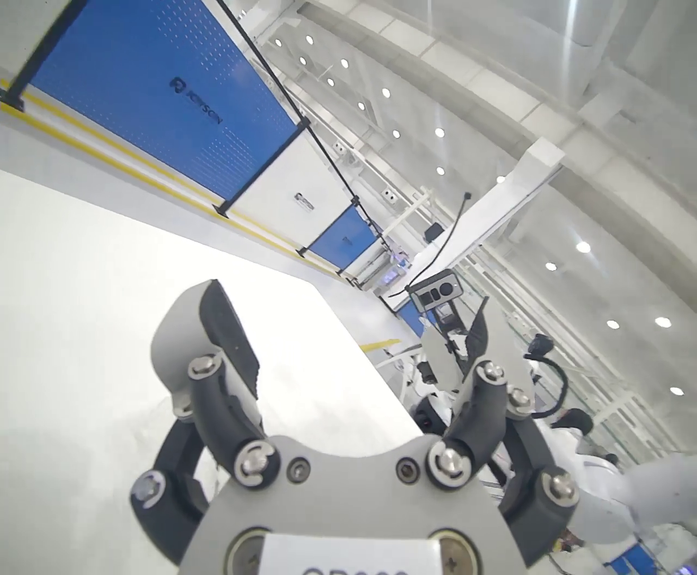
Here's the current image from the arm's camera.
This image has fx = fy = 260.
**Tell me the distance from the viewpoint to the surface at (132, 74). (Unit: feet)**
4.6 ft

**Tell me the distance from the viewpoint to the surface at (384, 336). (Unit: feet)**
13.5 ft

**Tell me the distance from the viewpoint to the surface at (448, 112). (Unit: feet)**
13.1 ft

